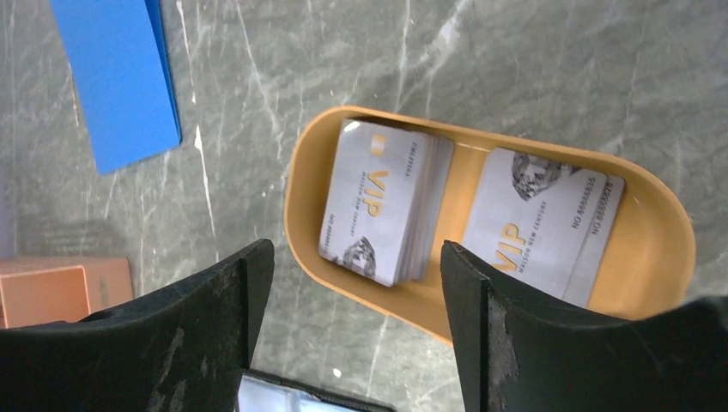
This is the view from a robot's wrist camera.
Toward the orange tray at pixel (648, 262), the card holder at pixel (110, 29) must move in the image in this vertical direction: down.
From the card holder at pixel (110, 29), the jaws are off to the right as seen in the photo.
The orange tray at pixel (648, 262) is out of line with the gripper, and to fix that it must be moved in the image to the left.
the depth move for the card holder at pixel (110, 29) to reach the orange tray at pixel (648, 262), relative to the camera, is closer
